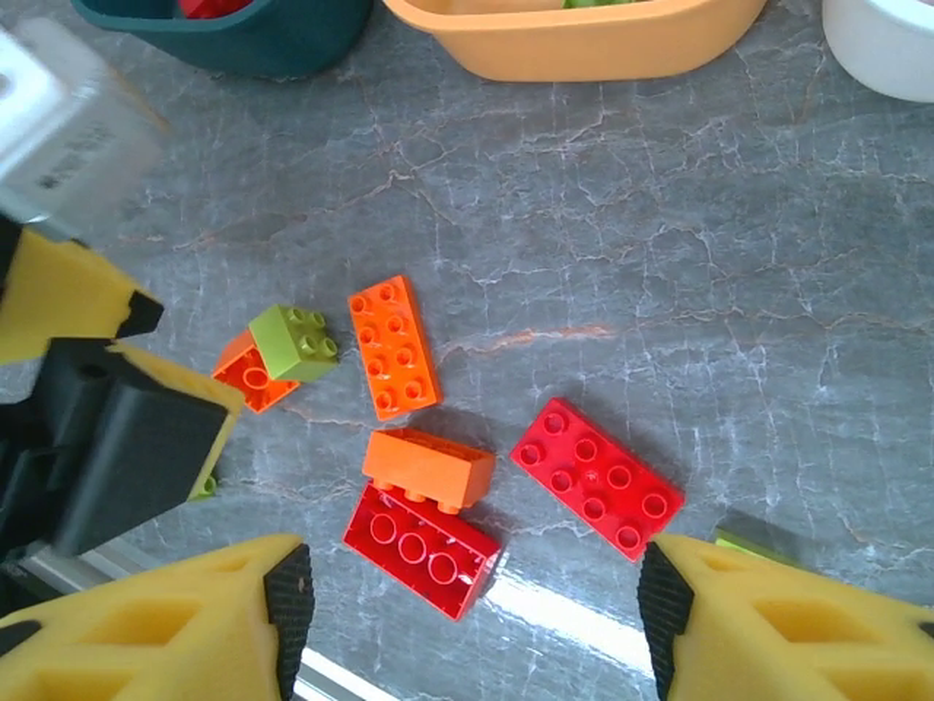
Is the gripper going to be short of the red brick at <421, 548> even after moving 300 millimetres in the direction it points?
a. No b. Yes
a.
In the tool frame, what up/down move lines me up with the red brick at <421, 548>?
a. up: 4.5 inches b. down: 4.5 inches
b.
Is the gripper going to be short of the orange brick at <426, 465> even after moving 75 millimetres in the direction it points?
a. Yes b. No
a.
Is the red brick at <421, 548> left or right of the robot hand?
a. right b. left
b.
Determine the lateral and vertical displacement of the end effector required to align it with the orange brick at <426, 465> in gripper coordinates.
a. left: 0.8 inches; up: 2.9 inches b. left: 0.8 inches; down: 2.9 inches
b.
